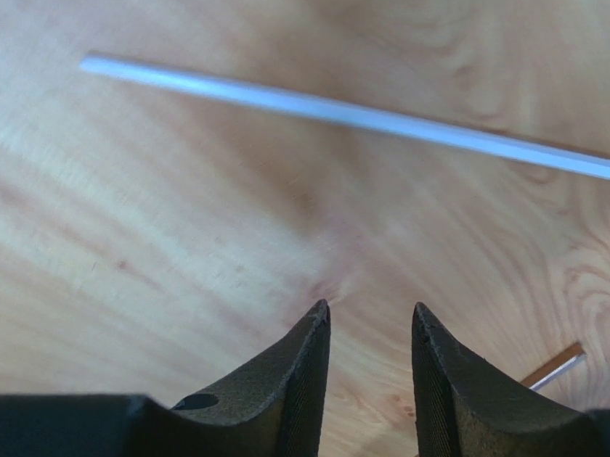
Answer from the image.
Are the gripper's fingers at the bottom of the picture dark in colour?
Yes, they are black.
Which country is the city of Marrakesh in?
Marrakesh is in Morocco.
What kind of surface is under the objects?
It is a light brown surface with a visible wood grain.
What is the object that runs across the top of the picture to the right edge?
It is a long, thin, straight stick in a pale bluish-white colour.
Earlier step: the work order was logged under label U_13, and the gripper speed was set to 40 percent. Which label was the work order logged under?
The work order was logged under label U_13.
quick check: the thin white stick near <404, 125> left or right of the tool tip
right
